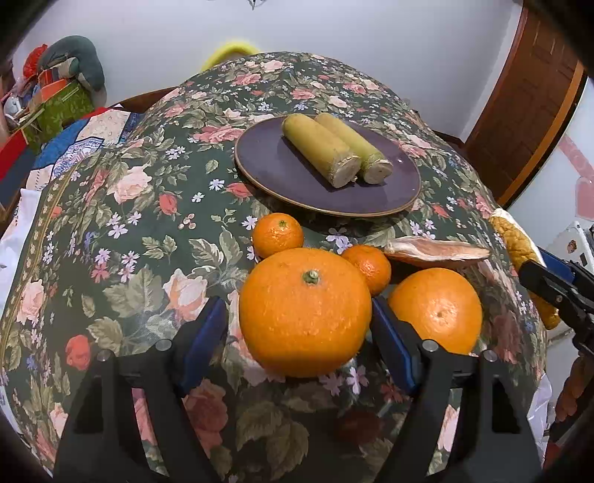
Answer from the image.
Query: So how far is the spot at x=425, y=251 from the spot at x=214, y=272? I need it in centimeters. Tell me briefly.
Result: About 13.5cm apart.
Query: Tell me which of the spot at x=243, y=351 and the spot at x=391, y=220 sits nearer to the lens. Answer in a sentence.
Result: The spot at x=243, y=351 is closer to the camera.
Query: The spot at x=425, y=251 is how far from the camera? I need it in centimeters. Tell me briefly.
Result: Depth: 13.0cm.
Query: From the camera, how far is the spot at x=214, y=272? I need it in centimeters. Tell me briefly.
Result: Roughly 13.6cm from the viewpoint.
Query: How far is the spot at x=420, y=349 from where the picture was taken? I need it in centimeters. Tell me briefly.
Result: 6.8cm.
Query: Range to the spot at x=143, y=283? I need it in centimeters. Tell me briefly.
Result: Maybe 11.4cm.
